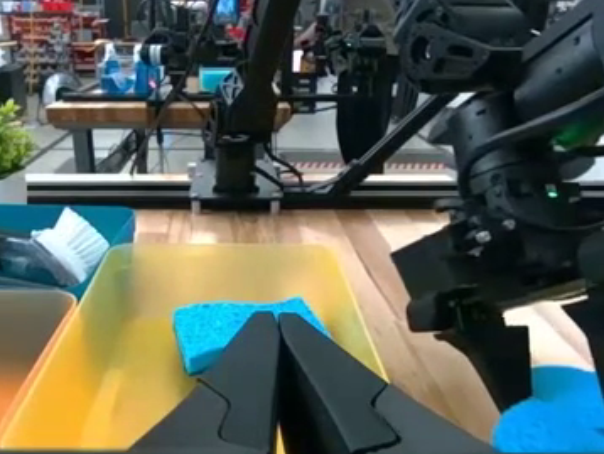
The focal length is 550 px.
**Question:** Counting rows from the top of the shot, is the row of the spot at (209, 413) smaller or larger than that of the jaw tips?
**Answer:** larger

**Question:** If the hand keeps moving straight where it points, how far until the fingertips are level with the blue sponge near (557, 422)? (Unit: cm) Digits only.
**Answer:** 17.5

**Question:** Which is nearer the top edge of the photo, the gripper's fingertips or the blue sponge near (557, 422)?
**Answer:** the gripper's fingertips

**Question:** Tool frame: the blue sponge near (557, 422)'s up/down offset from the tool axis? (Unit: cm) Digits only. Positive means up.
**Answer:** -15.5

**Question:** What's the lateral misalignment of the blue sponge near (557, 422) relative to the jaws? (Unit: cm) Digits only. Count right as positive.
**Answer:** 18.4

